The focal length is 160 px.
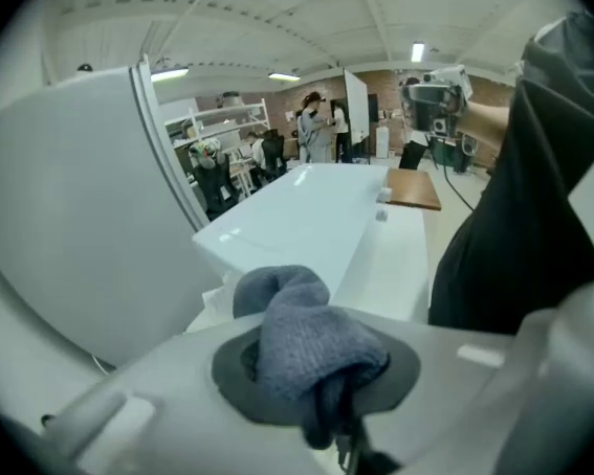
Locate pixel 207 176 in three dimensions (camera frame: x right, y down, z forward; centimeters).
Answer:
(-97.4, -66.1, 152.9)

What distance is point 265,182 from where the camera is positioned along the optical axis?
9.656 feet

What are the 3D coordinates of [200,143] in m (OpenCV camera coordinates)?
(-0.971, -0.928, 1.301)

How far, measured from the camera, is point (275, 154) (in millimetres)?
2383

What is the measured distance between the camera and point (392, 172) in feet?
3.280

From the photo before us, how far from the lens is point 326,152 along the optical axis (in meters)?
2.314

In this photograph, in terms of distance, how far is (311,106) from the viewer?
1.825m

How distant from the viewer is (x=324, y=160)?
2.409m

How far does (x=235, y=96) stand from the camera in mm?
2407

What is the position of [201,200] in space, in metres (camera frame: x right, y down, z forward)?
(-1.117, -0.428, 1.669)

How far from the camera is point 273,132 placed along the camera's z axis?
86.49 inches

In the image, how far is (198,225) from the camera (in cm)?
45.4
